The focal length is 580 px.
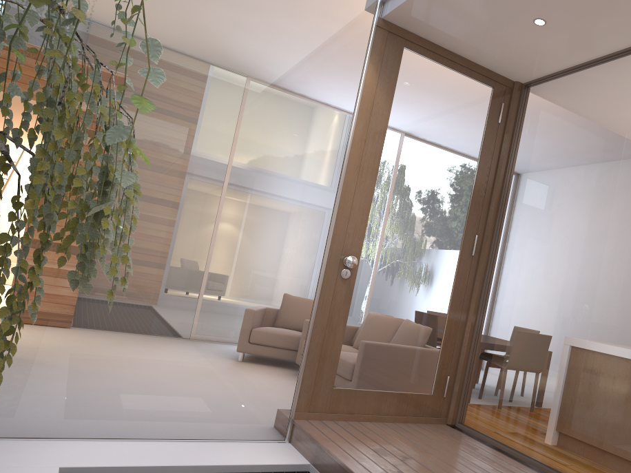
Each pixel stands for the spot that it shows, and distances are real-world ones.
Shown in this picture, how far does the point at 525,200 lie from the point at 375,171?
3.31ft

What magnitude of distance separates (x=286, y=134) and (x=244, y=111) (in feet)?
0.80

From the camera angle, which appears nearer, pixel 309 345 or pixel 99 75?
pixel 99 75

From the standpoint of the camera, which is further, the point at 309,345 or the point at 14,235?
the point at 309,345

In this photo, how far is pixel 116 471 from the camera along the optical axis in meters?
2.87

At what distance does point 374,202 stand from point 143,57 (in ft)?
4.59

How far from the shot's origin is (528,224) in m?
3.59

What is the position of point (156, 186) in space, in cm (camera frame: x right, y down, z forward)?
(-77, -24, 330)

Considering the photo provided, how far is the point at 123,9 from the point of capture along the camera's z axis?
3.26 meters

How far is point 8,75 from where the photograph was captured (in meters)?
3.12

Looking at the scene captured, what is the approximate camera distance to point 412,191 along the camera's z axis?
377 centimetres

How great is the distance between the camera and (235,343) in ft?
11.2

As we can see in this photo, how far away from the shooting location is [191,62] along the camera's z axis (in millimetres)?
3355

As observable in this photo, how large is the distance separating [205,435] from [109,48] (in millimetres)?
2014

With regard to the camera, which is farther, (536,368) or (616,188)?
(536,368)

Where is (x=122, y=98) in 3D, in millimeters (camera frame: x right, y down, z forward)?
(-416, -306, 1510)

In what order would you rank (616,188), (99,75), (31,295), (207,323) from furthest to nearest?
(207,323), (31,295), (616,188), (99,75)

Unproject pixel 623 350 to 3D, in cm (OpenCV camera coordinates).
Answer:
(153, 57, 261)

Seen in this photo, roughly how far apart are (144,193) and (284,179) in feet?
2.30

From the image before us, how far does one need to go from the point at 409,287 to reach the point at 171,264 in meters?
1.39

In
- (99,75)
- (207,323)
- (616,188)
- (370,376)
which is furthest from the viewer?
(370,376)

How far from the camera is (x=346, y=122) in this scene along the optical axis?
362cm

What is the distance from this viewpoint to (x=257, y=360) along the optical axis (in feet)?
11.3
